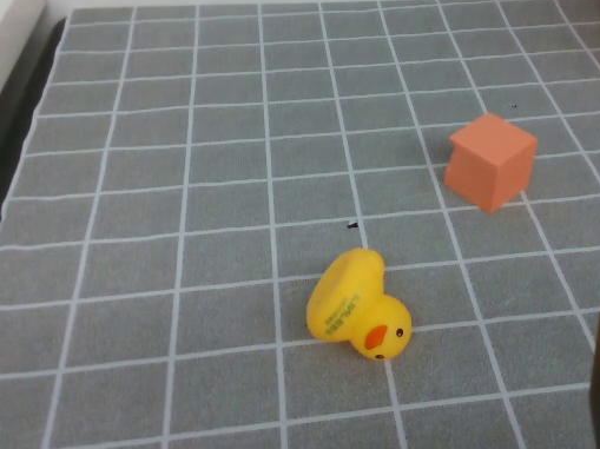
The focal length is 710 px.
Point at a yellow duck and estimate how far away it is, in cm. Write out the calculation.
Position in the image: (349, 306)
Opposite edges: (317, 284), (410, 318)
Apparent size = sqrt((410 - 317)^2 + (318 - 284)^2) = 99 px
True size ≈ 4.8 cm
Distance = focal length * true size / apparent size = 710 * 4.8 / 99 = 34.4 cm
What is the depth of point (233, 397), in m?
0.326
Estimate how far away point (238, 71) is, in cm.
54.2
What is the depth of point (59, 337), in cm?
35.0
